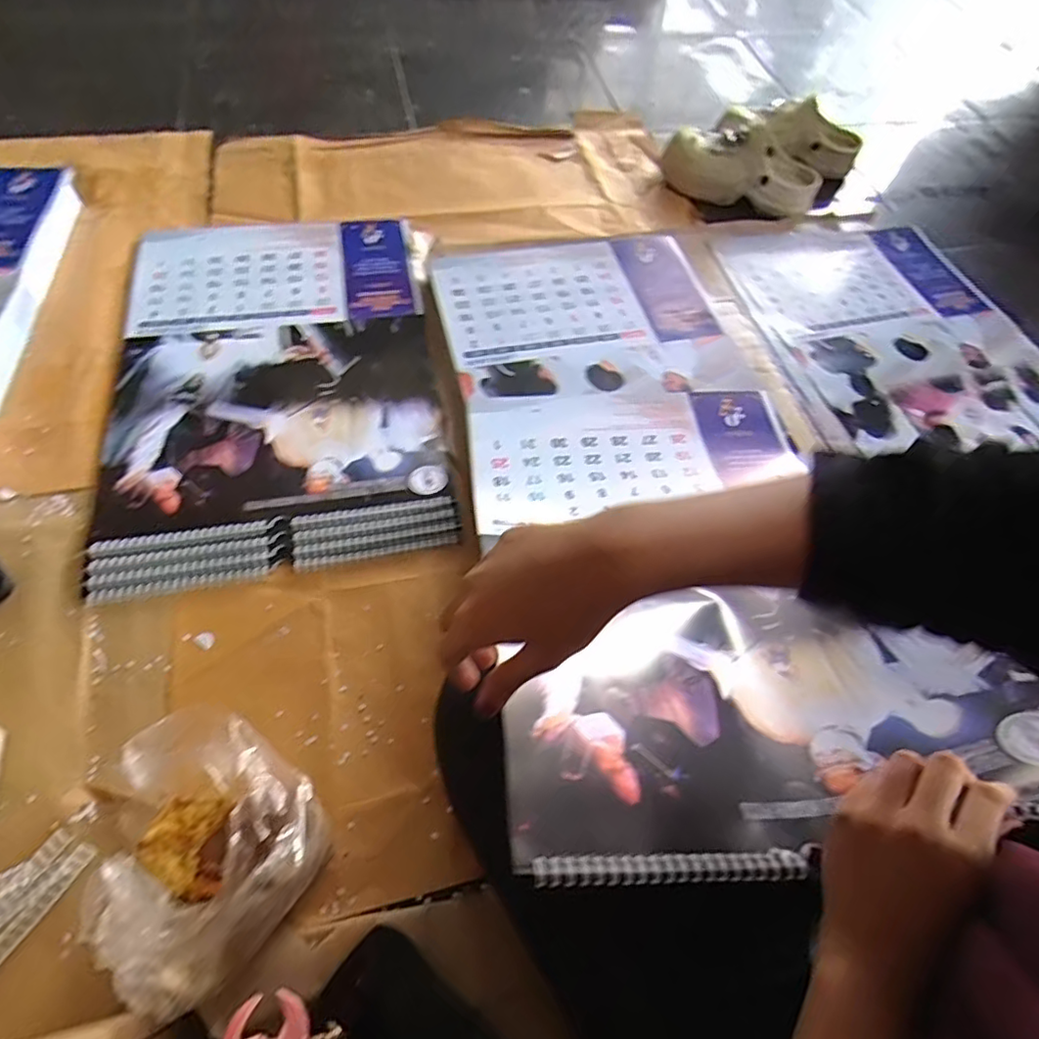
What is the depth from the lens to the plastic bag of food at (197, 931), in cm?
43.2
